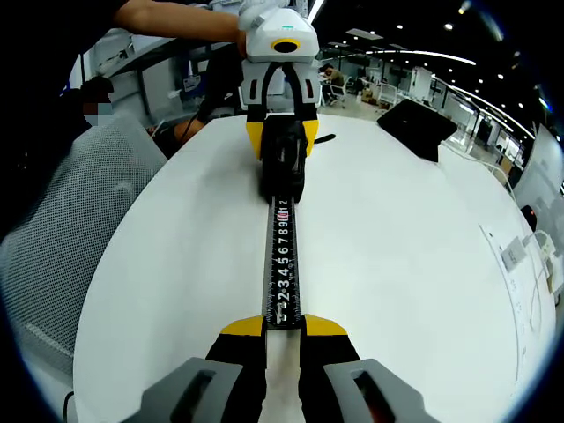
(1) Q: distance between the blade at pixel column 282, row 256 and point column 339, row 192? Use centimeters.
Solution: 12 cm
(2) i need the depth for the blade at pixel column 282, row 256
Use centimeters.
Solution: 15 cm
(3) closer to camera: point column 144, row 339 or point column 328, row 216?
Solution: Point column 144, row 339
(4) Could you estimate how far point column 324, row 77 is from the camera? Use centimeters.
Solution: 299 cm
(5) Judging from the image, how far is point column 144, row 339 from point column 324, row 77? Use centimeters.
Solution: 444 cm
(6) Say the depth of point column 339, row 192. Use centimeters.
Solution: 23 cm
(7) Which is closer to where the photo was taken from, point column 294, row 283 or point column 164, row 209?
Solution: Point column 294, row 283
